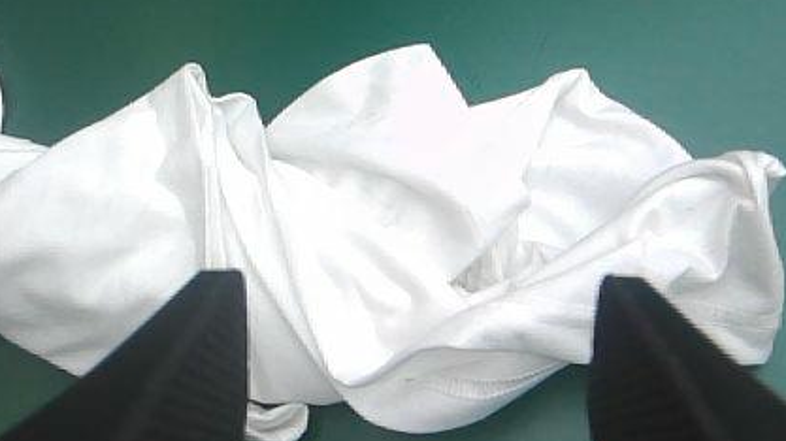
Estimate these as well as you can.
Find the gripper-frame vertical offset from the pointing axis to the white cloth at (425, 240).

Down 0.095 m.

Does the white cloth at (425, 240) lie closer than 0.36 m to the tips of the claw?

Yes.

